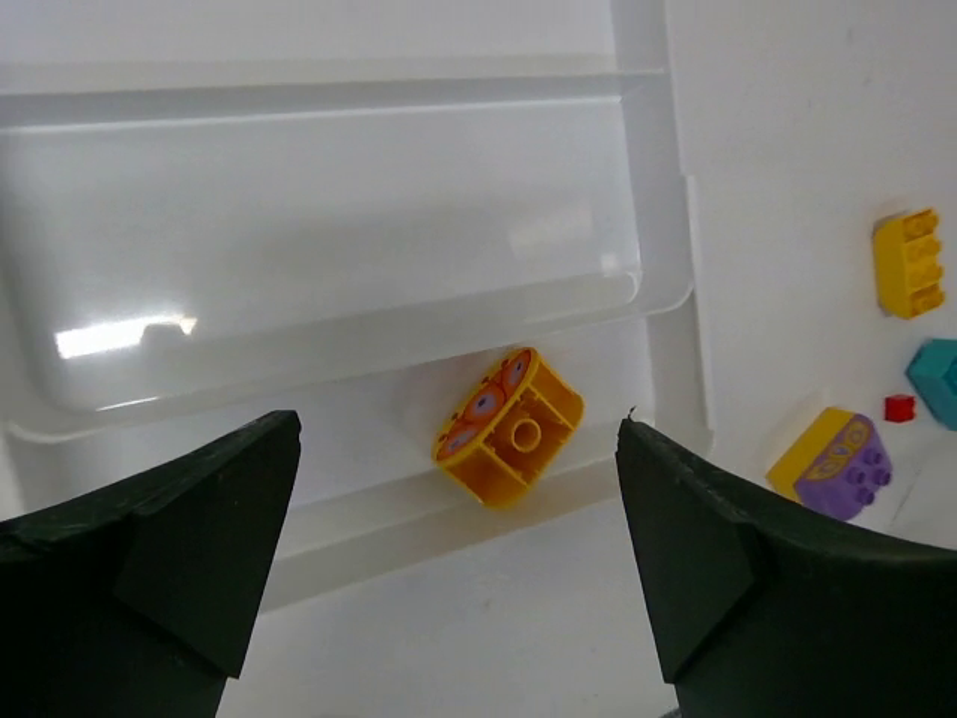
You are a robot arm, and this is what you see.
Query: In this photo, which way should my eyes move to go from the yellow-orange brick at (509, 431) to the yellow brick at (911, 262), left or right?
Result: right
Query: If you stuck a marker halfway between the yellow-orange brick at (509, 431) and the yellow brick at (911, 262), which side of the marker would the yellow-orange brick at (509, 431) be on, right or left?
Result: left
Query: If a ripple spread out evenly in all directions from the camera, which object would it pass second, the yellow brick at (911, 262) or the yellow-orange brick at (509, 431)?
Result: the yellow brick
